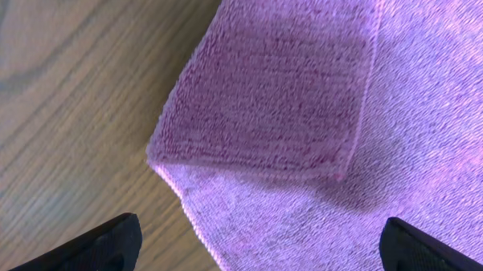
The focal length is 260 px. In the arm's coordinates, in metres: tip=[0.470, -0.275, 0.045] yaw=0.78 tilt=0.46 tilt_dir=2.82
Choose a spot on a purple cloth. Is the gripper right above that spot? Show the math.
Purple cloth: at (291, 228)
Spot straight below the gripper: (274, 196)
Gap right in the picture ≈ 0.009 m
Gap up in the picture ≈ -0.018 m
Picture right, in the arm's axes = (cos(yaw), sin(yaw)) = (cos(0.78), sin(0.78)) = (0.711, 0.703)
Picture up, in the arm's axes = (-sin(yaw), cos(yaw)) = (-0.703, 0.711)
Move = gap right × picture right + gap up × picture up = 0.009 × (0.711, 0.703) + (-0.018) × (-0.703, 0.711) = (0.019, -0.006) m
New position = tip + move = (0.470, -0.275) + (0.019, -0.006) = (0.489, -0.281) m
Length of the move = √(0.019² + (-0.006)²) = 0.01992 m
Lined up (within 0.02 m)? 0.01992 < 0.02, so yes
